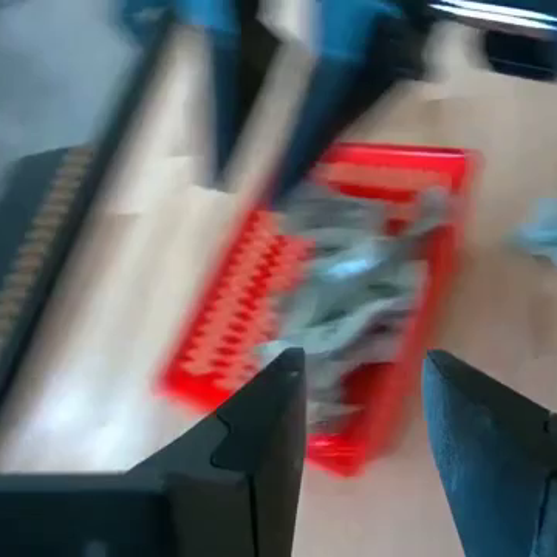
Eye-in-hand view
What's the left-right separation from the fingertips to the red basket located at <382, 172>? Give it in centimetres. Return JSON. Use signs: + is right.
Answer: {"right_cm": 2.1}
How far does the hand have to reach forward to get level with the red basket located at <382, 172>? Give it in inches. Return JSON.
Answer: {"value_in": 6.5}
